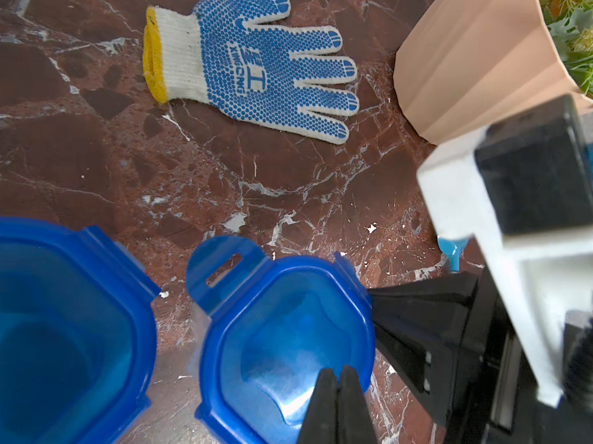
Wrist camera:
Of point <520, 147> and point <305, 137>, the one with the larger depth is point <305, 137>.
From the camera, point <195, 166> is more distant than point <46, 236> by 16.4 cm.
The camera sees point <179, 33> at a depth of 26.6 cm.
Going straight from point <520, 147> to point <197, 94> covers 26.3 cm.
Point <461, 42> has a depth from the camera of 26.7 cm.
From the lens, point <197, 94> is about 27.3 cm away.
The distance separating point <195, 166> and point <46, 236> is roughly 17.2 cm.
